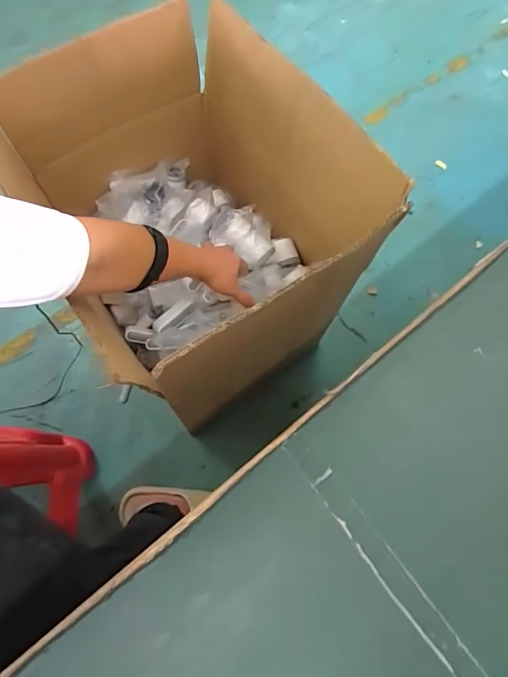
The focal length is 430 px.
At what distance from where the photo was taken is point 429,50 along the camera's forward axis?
134.2 centimetres

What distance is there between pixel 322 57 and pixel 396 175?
3.898ft

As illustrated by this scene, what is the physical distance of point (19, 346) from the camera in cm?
104.3

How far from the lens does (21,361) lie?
103.2cm

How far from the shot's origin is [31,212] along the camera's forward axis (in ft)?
1.121

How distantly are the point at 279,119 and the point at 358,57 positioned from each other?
100.6cm

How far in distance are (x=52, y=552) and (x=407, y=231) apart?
108.3cm

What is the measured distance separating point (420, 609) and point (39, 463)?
0.699 meters

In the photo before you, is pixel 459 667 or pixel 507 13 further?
pixel 507 13

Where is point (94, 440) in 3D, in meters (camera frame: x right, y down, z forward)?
(-0.365, 0.218, 1.005)

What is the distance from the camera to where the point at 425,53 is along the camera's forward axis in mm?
1344

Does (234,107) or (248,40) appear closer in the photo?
(248,40)

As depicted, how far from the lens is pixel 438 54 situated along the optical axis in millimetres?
1346

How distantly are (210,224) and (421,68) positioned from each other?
1.083m

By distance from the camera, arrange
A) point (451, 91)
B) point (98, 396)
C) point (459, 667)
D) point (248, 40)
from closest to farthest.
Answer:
point (459, 667) < point (248, 40) < point (98, 396) < point (451, 91)

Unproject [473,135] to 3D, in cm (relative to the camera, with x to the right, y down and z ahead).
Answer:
(67.6, -64.1, 129.7)

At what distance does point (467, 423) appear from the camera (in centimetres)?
30.6

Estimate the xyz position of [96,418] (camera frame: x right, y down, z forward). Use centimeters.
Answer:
(-36.6, 17.0, 101.3)

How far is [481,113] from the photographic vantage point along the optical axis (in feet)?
4.313

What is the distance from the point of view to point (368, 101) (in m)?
1.436

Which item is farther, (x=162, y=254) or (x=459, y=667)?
(x=162, y=254)

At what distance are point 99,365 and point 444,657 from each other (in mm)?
908

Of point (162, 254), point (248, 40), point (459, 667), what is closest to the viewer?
point (459, 667)
